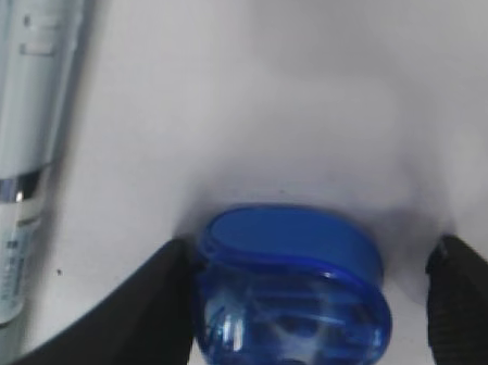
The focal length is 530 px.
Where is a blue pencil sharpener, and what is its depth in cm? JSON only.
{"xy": [290, 299], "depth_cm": 9.9}
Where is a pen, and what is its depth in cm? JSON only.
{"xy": [17, 152], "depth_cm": 9.8}
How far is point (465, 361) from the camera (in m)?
0.10
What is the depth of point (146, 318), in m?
0.09
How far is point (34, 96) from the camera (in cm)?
9.4
